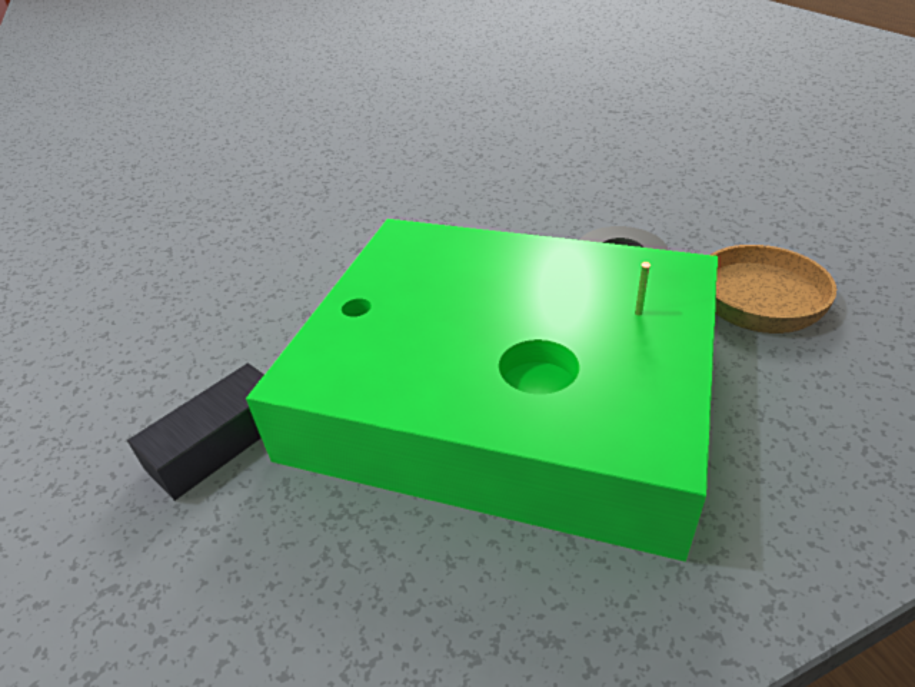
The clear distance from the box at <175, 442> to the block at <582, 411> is 0.6 centimetres.
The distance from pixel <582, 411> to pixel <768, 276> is 23.0 centimetres.
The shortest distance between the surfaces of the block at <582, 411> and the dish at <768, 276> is 0.7 centimetres.
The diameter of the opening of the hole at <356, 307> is 1.8 centimetres.
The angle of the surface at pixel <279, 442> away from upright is 0 deg.
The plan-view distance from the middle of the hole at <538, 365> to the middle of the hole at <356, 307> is 11.6 centimetres.
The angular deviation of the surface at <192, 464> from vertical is 0 deg.
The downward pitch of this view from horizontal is 41 deg.
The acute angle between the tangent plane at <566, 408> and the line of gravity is 90 deg.
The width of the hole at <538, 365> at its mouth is 4.1 centimetres.
